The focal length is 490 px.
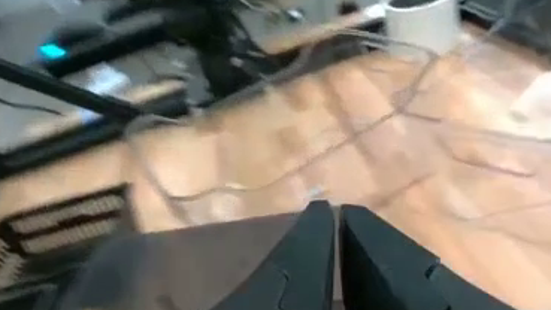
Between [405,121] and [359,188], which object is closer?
[359,188]

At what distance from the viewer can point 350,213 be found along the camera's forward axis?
0.318ft

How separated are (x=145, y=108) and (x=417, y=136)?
406mm

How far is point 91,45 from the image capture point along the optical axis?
38.10 inches

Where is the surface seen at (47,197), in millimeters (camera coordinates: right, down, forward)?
(-290, 54, 627)

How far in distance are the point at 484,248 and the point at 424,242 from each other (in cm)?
4.4

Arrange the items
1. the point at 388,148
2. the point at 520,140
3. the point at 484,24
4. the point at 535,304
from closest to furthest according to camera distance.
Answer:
the point at 535,304
the point at 520,140
the point at 388,148
the point at 484,24

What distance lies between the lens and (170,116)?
71.2 cm

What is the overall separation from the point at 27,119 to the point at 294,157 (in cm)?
47.6

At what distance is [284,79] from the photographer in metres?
0.702

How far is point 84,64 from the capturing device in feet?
3.179

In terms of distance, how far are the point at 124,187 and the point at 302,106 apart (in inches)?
9.99

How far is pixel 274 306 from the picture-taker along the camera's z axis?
62mm

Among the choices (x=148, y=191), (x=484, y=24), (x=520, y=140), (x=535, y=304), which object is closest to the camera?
(x=535, y=304)

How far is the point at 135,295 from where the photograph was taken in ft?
1.402

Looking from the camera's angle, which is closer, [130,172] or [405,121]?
[405,121]

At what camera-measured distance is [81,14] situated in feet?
3.643

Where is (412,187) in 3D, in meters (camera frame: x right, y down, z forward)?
(0.125, 0.029, 0.437)

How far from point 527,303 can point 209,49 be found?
1.648ft

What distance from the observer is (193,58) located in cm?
68.3

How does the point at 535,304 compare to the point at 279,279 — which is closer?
the point at 279,279

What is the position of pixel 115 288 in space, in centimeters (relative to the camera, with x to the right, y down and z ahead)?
(-14.0, 11.7, 43.4)

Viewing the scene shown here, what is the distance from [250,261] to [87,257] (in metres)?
0.187
